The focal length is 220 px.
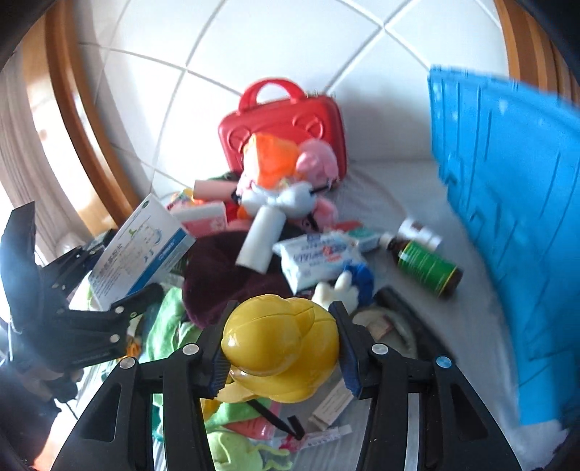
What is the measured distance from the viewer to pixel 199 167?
0.743 m

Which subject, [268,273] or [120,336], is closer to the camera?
[120,336]

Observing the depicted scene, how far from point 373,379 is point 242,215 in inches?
13.02

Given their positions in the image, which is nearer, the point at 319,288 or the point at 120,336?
the point at 120,336

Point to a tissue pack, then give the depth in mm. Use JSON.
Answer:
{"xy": [315, 259], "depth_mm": 290}

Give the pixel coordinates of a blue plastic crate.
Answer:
(508, 225)

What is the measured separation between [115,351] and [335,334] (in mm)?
144

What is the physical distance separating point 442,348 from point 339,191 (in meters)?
0.419

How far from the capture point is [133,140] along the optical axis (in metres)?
0.662

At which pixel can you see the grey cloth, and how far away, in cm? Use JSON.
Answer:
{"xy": [399, 196], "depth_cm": 46.8}

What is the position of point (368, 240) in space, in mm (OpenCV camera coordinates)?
(129, -11, 333)

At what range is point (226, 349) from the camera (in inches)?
3.05

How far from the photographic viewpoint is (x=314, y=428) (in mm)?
191

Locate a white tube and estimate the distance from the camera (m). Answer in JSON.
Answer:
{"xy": [259, 239], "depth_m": 0.313}

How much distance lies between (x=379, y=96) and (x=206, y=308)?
668 millimetres

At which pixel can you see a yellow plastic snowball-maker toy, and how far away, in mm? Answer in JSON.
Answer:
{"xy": [281, 344], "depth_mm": 74}

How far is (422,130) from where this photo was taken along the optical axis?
529 millimetres

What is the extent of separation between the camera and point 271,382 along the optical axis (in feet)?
0.272

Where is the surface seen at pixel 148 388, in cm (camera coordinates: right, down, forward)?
(-5.0, 5.1, 5.7)

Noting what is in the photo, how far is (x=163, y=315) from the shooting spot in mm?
278

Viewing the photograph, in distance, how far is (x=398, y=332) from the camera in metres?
0.250

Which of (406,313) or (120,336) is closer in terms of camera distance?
(120,336)
